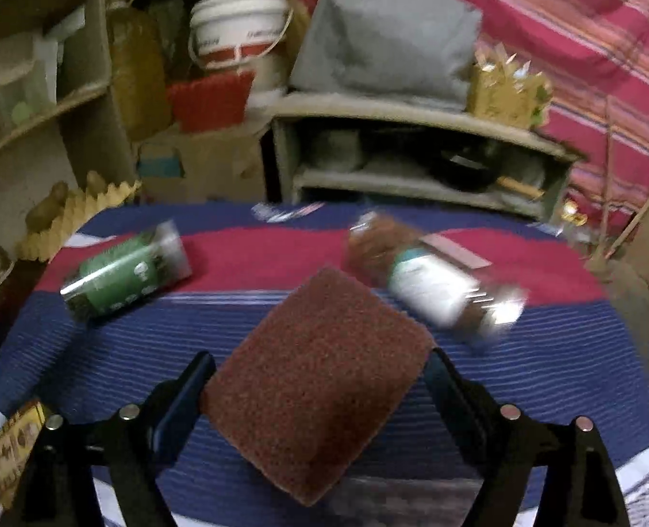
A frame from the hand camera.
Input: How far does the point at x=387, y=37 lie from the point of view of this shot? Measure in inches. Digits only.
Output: 20.4
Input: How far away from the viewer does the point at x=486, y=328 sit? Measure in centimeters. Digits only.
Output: 17.2
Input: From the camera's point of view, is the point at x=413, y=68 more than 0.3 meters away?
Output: Yes
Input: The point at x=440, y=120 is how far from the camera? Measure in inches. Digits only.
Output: 21.2
